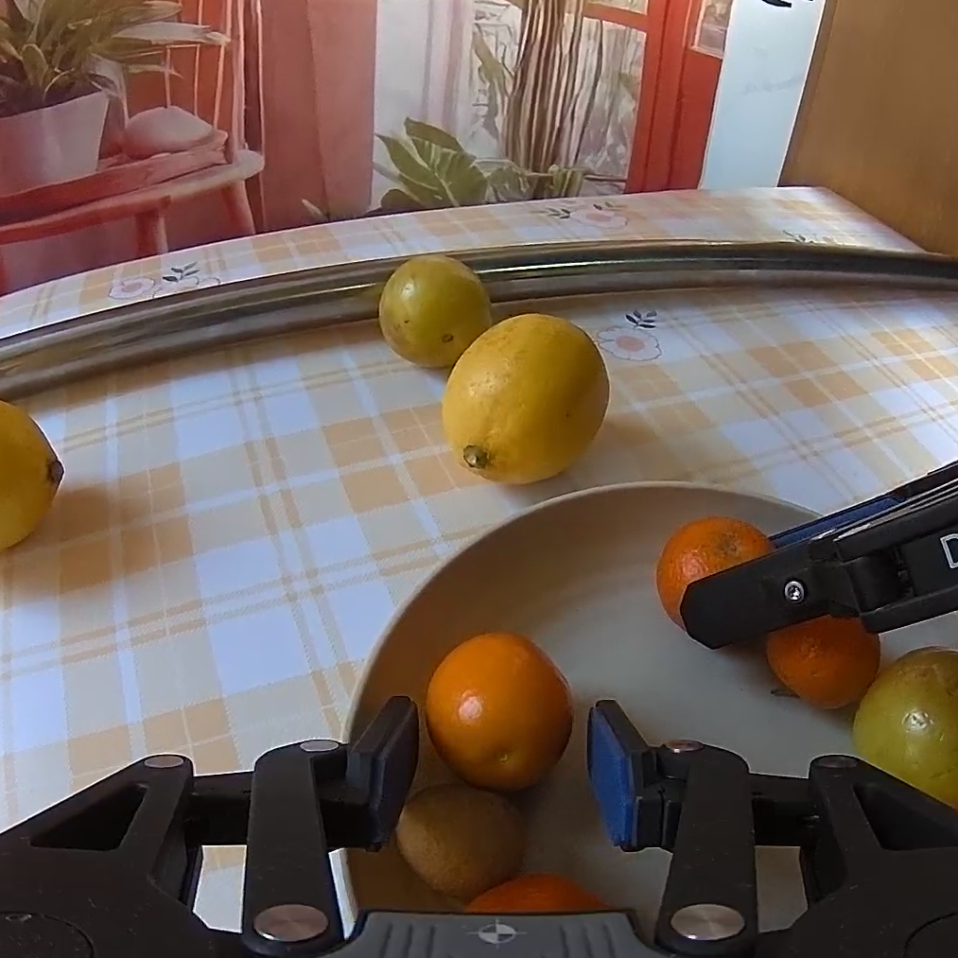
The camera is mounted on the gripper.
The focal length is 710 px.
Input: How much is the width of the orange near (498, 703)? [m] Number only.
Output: 0.034
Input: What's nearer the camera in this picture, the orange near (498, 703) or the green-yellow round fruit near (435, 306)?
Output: orange
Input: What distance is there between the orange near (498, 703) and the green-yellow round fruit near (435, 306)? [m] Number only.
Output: 0.179
